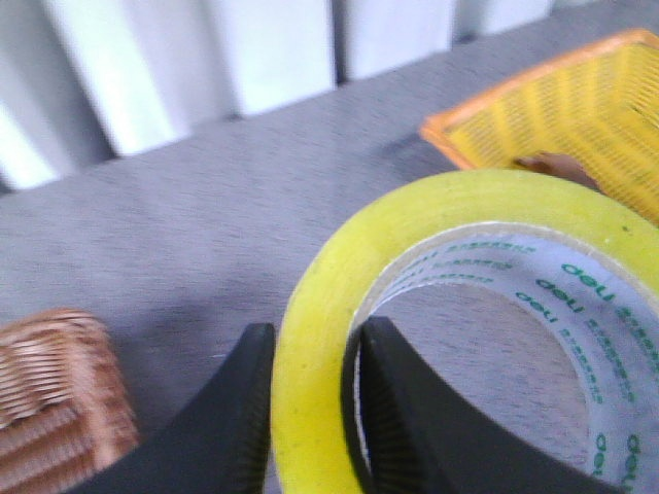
Depth-wise, which is further back, the surface at column 568, row 285 or the surface at column 560, row 396? -> The surface at column 560, row 396
Which is closer to where the photo was taken from, the surface at column 463, row 311 or the surface at column 255, row 424? -> The surface at column 255, row 424
Tell me which of the surface at column 576, row 247 and the surface at column 168, row 419 is more distant from the lens. -> The surface at column 168, row 419
Work out how far the surface at column 464, row 379 is from the camera's viewpoint. Answer in centimetres. -> Around 36 centimetres
